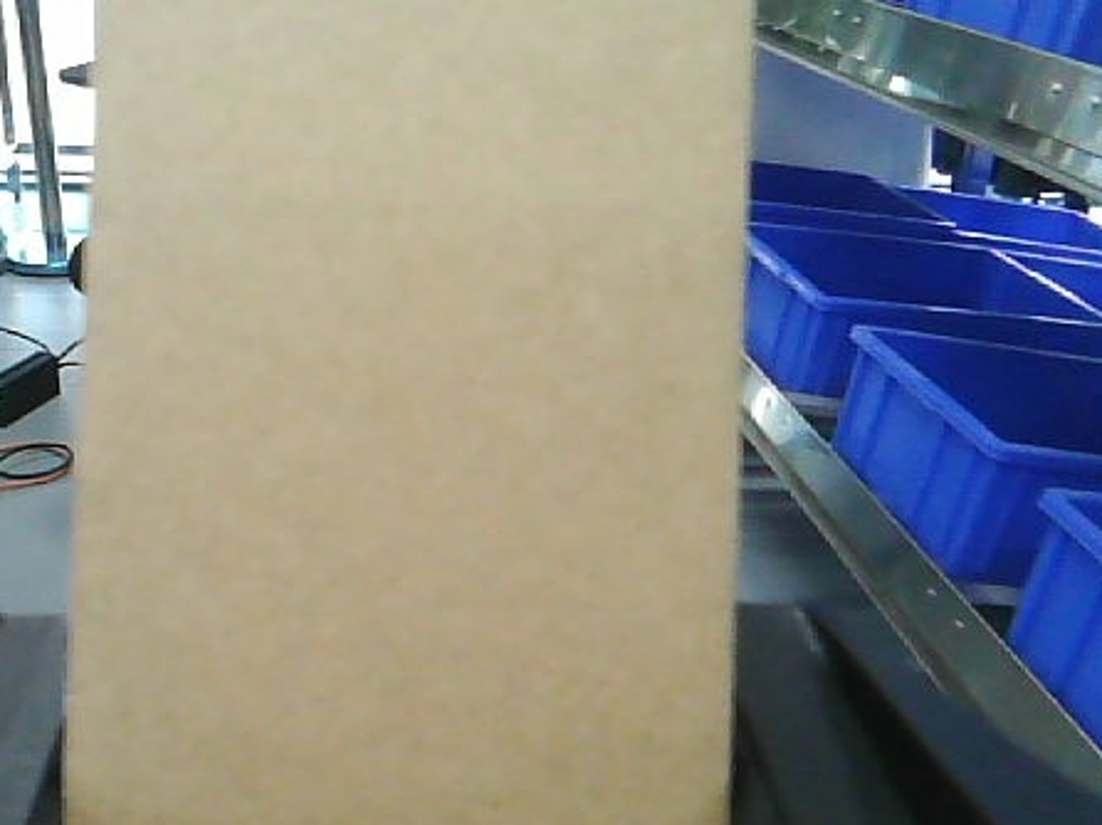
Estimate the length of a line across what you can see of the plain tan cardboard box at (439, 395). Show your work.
Physical size ≈ 4.5 cm
Edge pixels: (84, 384), (736, 405)
Apparent size = √((736 - 84)² + (405 - 384)²) = 652 px
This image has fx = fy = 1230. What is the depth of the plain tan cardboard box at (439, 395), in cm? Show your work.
Depth = focal length × physical size / apparent size = 1230 × 4.5 / 652 = 8.5 cm
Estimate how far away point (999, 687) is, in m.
1.155
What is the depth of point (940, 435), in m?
1.336
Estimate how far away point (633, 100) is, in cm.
8.5
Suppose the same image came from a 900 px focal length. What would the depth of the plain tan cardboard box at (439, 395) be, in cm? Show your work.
Depth = focal length × physical size / apparent size = 900 × 4.5 / 652 = 6.2 cm
